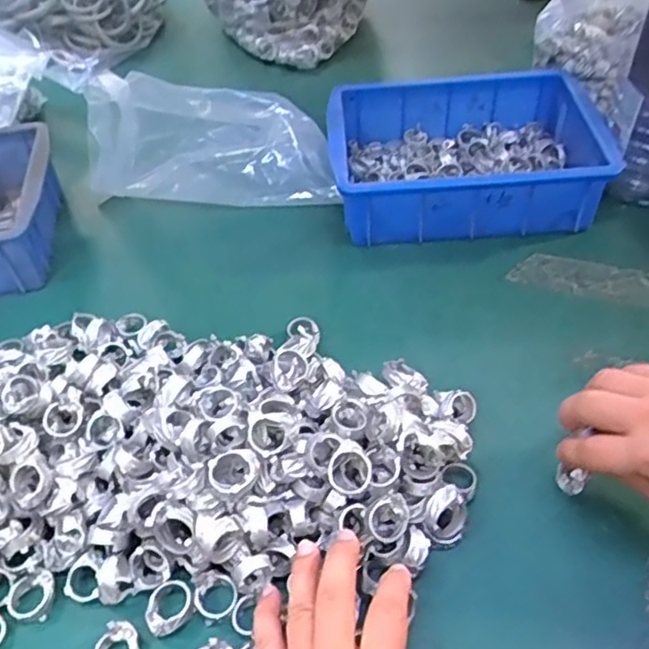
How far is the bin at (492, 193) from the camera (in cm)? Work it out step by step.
Edges: (330, 166), (618, 146)
Actual size ≈ 27.3 cm
Apparent size = √((618 - 330)² + (166 - 146)²) = 289 px
Focal length ≈ 650 px
Depth = focal length × actual size / apparent size = 650 × 27.3 / 289 = 61.4 cm
